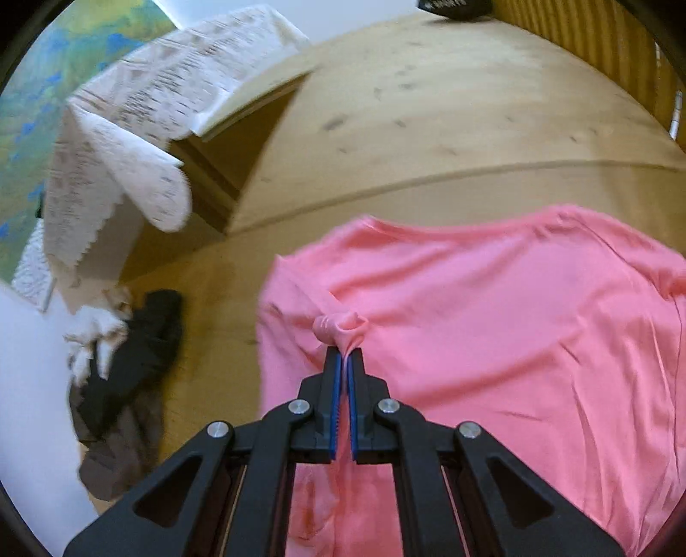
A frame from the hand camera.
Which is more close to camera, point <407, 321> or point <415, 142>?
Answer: Point <407, 321> is closer to the camera.
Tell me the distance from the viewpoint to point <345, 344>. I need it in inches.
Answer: That's 4.6 inches.
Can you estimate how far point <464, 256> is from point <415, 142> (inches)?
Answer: My estimate is 5.6 inches.
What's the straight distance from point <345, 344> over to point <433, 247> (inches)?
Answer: Looks like 3.3 inches.
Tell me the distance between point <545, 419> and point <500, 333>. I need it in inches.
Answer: I get 2.3 inches.
